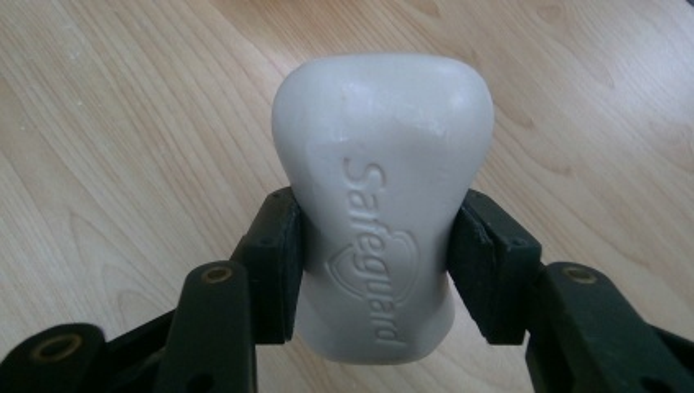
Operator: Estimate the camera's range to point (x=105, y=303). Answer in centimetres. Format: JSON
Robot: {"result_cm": 16.9}
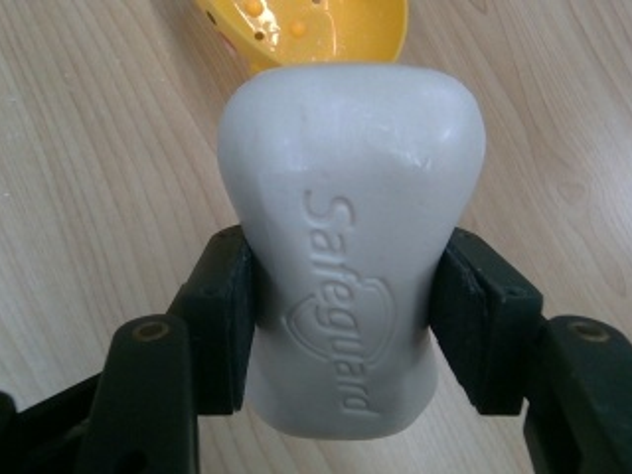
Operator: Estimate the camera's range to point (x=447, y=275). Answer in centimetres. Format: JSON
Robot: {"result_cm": 8.6}
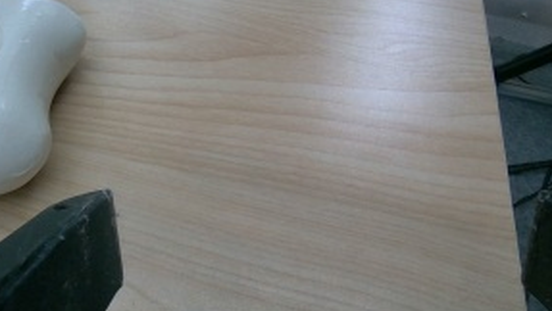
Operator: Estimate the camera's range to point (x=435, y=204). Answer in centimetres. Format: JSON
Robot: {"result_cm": 14.1}
